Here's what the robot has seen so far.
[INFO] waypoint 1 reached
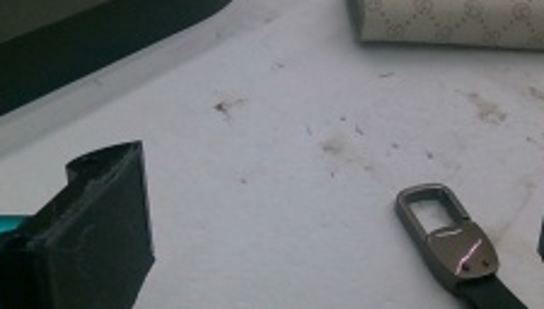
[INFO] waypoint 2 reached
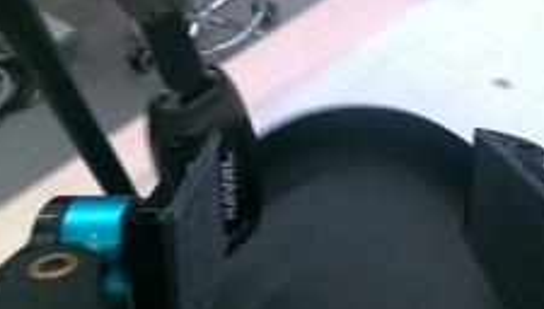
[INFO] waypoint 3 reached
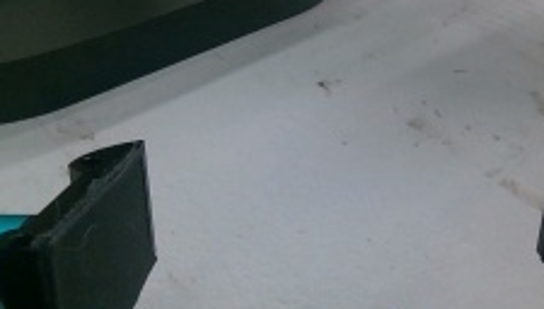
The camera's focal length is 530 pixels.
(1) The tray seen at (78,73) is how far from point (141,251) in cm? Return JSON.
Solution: {"estimate_cm": 16.2}
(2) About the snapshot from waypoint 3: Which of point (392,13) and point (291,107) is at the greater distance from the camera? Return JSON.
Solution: {"estimate": "point (392,13)"}
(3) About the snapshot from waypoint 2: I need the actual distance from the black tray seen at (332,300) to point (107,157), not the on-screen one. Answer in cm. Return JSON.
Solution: {"estimate_cm": 12.3}
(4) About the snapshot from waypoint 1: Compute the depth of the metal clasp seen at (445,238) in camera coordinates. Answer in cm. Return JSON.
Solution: {"estimate_cm": 17.1}
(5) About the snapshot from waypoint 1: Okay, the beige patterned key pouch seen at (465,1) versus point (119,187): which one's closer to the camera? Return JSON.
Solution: {"estimate": "point (119,187)"}
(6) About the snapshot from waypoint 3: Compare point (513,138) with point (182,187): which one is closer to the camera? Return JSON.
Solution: {"estimate": "point (182,187)"}
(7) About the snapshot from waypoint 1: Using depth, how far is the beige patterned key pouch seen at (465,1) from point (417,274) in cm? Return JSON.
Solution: {"estimate_cm": 14.6}
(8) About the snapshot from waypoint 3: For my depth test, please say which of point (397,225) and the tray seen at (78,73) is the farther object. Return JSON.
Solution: {"estimate": "tray seen at (78,73)"}
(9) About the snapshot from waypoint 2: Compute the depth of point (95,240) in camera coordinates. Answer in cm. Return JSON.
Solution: {"estimate_cm": 8.2}
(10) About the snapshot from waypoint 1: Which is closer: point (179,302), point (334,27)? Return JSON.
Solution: {"estimate": "point (179,302)"}
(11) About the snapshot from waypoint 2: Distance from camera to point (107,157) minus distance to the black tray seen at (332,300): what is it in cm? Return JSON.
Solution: {"estimate_cm": -4.8}
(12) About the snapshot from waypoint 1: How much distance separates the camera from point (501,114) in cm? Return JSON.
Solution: {"estimate_cm": 22.8}
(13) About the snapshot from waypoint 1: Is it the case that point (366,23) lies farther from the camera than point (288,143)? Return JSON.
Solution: {"estimate": true}
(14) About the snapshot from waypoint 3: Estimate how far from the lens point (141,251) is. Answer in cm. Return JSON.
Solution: {"estimate_cm": 9.9}
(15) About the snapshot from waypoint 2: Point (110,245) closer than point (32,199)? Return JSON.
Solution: {"estimate": true}
